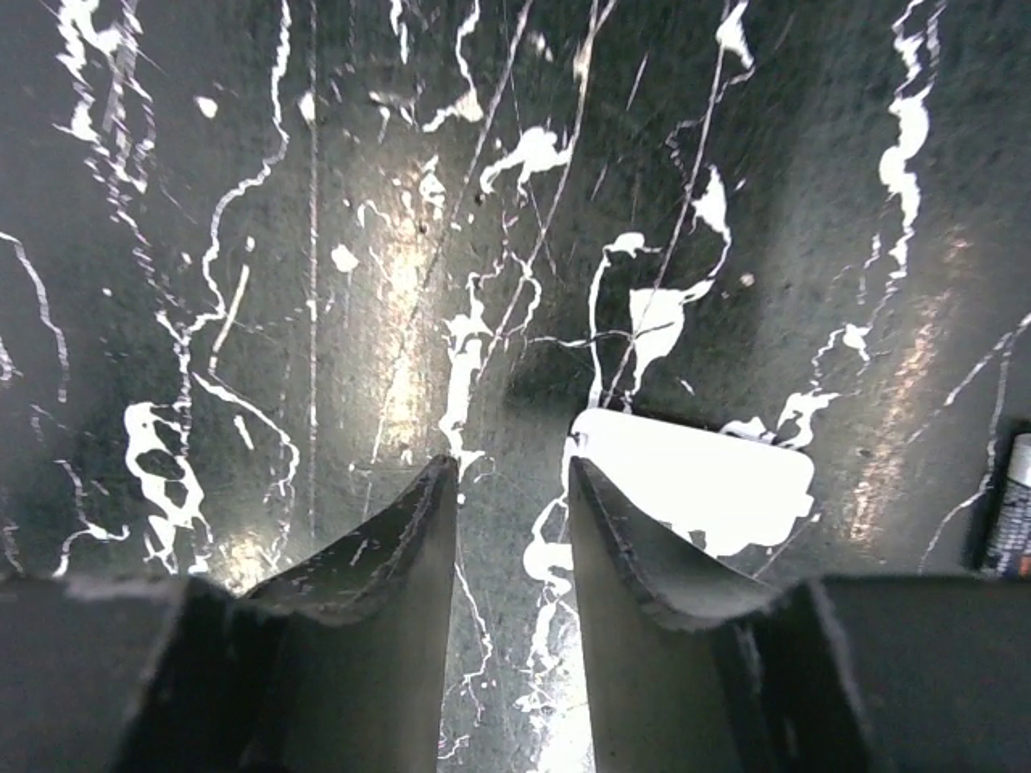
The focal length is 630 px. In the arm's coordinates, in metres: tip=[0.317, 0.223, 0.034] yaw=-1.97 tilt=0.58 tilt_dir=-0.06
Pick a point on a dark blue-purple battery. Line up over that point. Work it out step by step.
Dark blue-purple battery: pixel (1007, 556)
Going straight down, the gripper lands at: (533, 438)
Gap right in the picture ≈ 0.116 m
Gap up in the picture ≈ -0.020 m
Picture right, in the arm's axes = (cos(yaw), sin(yaw)) = (cos(-1.97), sin(-1.97)) = (-0.389, -0.921)
Picture up, in the arm's axes = (-sin(yaw), cos(yaw)) = (0.921, -0.389)
Move = gap right × picture right + gap up × picture up = 0.116 × (-0.389, -0.921) + (-0.020) × (0.921, -0.389) = (-0.064, -0.099) m
New position = tip + move = (0.317, 0.223) + (-0.064, -0.099) = (0.253, 0.124) m
Distance to move = √((-0.064)² + (-0.099)²) = 0.118 m
Lined up already (within 0.02 m)? 0.118 ≥ 0.02, so no
